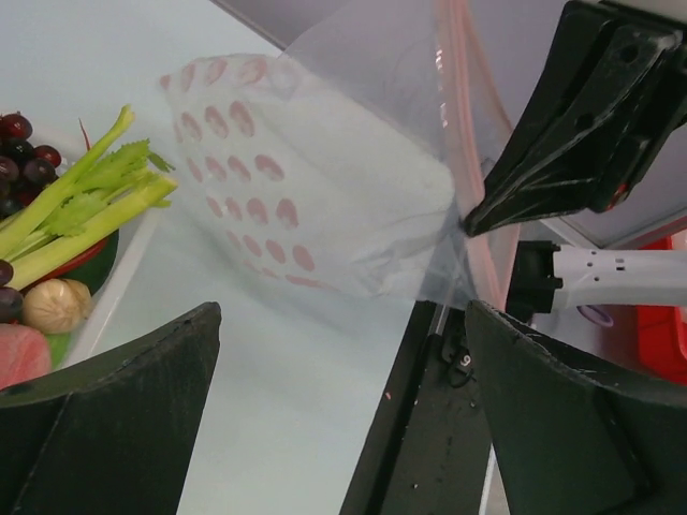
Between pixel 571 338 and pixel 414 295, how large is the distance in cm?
49.3

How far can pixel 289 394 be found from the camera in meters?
0.451

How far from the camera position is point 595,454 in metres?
0.071

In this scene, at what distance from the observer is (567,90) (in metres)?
0.215

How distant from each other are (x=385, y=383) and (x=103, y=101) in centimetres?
48.4

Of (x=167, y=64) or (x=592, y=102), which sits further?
(x=167, y=64)

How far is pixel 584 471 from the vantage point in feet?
0.245

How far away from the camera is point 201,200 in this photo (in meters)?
0.499

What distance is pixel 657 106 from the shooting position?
0.692 ft

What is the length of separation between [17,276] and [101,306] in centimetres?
5.9

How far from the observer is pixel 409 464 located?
0.470 m

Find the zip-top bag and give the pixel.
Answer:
[322, 204]

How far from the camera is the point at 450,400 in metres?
0.522

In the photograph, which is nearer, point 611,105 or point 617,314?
point 611,105

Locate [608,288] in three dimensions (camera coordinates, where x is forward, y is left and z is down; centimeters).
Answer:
(44.5, -28.1, 3.8)

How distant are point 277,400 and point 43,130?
1.094ft

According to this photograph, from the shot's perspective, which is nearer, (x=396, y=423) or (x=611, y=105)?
(x=611, y=105)

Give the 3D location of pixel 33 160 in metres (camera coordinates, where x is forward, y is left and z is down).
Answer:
(0.320, 0.244, -0.071)
